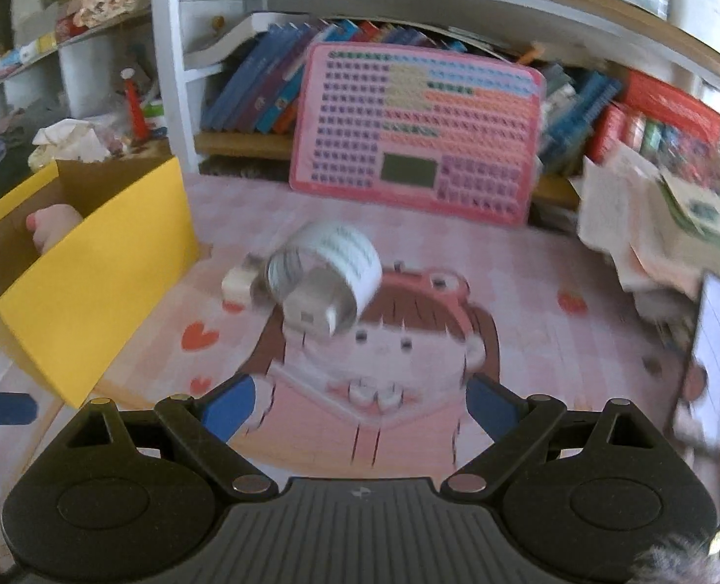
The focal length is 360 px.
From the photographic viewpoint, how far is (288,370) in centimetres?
27.2

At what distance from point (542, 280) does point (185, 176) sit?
546 mm

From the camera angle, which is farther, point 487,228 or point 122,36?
point 122,36

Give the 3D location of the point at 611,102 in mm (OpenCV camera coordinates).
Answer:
(366, -274, 386)

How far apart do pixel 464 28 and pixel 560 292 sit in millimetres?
482

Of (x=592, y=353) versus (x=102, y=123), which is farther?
(x=102, y=123)

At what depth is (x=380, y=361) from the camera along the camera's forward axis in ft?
0.92

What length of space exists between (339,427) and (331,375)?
0.147ft

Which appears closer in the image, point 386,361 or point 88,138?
point 386,361

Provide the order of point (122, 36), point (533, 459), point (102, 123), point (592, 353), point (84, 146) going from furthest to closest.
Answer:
point (122, 36)
point (102, 123)
point (84, 146)
point (592, 353)
point (533, 459)

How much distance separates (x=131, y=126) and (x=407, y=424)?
0.67m

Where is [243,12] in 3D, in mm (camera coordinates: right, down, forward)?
(-241, -579, 568)

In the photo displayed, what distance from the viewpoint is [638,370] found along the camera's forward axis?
0.888 feet

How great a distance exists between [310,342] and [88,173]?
1.102 ft

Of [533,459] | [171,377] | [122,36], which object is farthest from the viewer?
[122,36]

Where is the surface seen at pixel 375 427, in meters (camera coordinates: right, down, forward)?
(0.011, 0.093, 0.239)

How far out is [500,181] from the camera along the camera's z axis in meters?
0.42

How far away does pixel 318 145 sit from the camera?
457 millimetres

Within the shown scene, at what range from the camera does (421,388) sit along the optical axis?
0.865 feet

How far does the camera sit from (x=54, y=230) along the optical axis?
0.987 ft

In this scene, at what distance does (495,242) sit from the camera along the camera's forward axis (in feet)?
1.36

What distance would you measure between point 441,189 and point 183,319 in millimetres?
334

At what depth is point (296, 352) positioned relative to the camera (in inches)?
11.23
